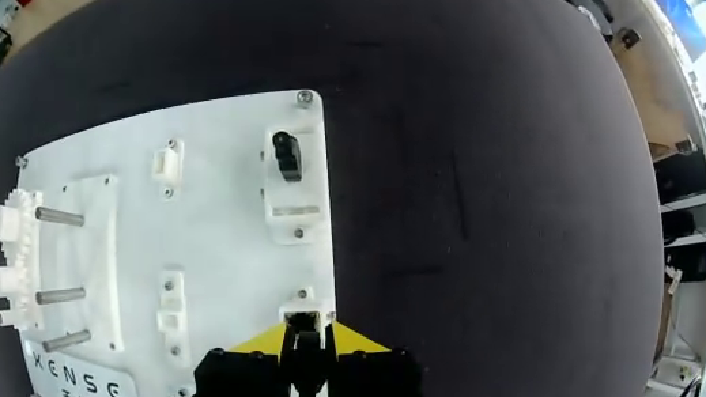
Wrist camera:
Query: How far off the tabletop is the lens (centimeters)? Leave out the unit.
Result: 16.3
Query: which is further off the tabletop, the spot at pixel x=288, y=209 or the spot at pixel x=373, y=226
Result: spot at pixel x=288, y=209
